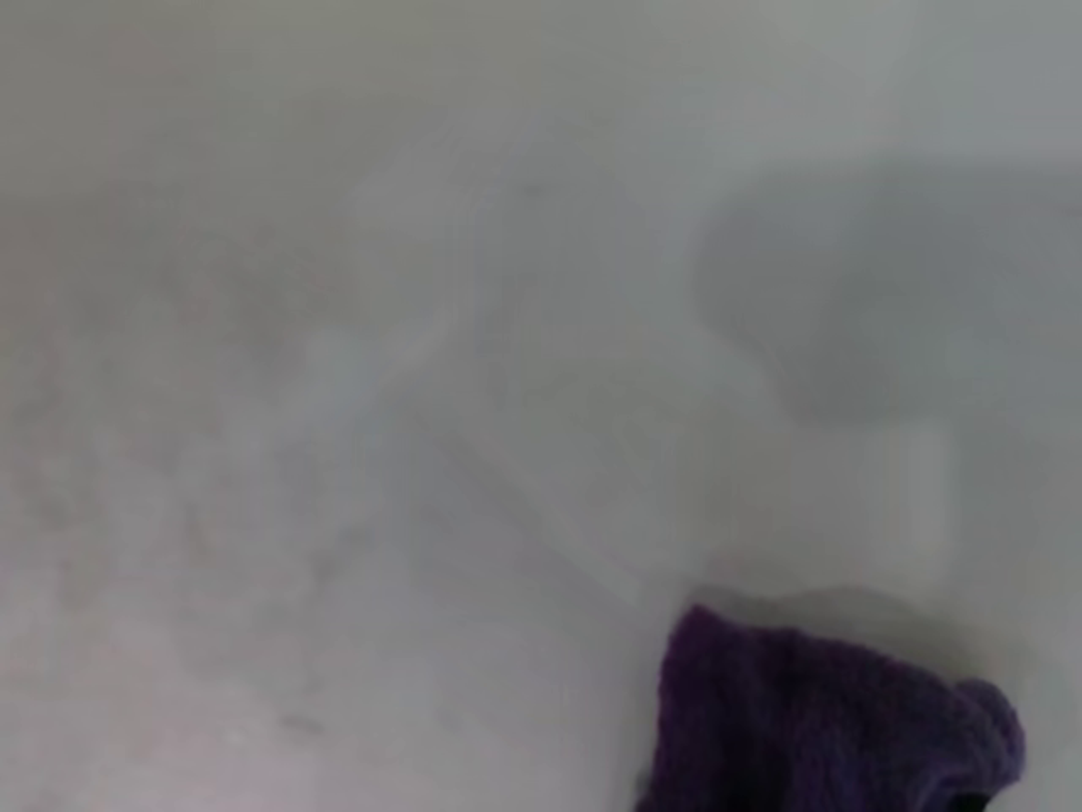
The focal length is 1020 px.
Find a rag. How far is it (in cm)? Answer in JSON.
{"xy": [829, 719], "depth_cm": 19.1}
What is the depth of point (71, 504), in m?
0.203
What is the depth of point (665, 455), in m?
0.212
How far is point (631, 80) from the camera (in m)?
0.227
